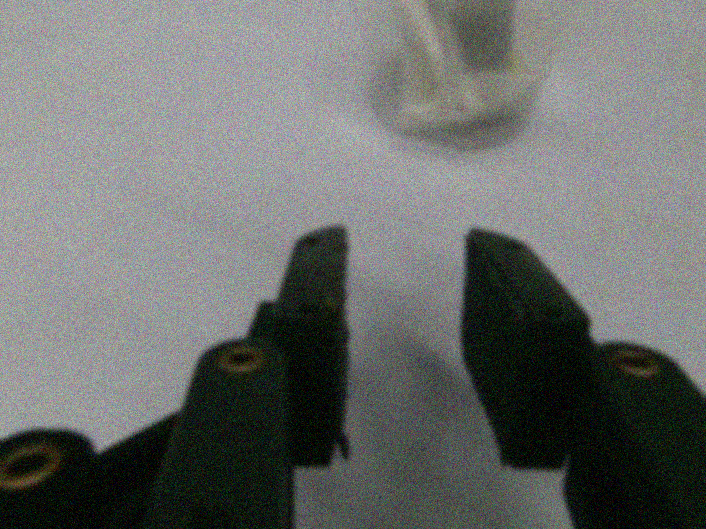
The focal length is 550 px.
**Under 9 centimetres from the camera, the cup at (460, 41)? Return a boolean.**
False

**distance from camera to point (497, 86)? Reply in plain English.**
I'd say 14.8 centimetres.

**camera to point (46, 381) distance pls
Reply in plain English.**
Roughly 11.4 centimetres from the viewpoint.

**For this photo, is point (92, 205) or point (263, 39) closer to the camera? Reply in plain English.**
Point (92, 205) is closer to the camera.

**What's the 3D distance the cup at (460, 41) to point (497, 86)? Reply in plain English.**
I get 1.7 centimetres.

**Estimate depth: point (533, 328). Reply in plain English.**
Looks like 6.9 centimetres.

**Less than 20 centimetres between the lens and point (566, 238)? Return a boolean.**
True

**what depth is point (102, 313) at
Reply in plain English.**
The depth is 12.3 centimetres.

